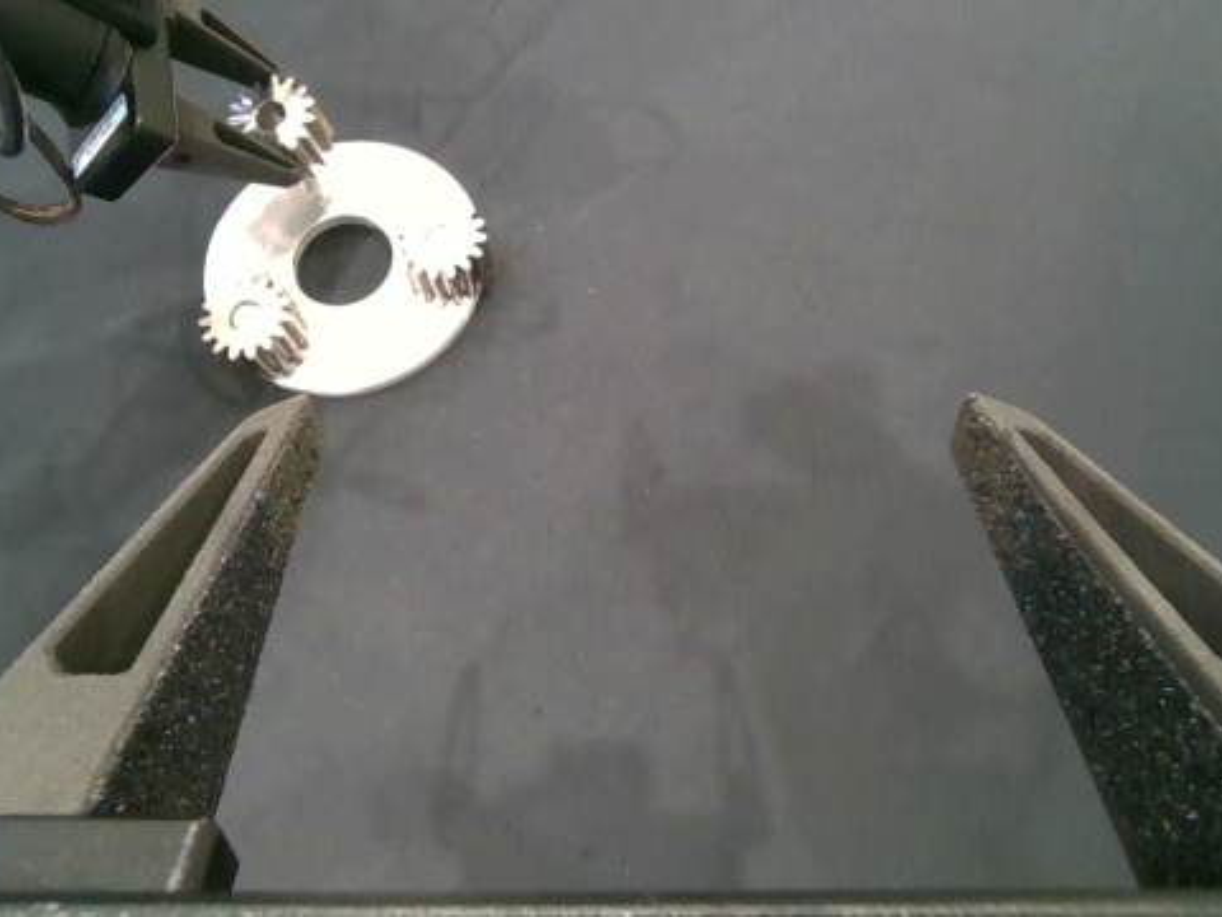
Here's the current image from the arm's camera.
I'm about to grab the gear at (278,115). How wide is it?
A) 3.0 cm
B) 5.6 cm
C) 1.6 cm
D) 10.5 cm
A
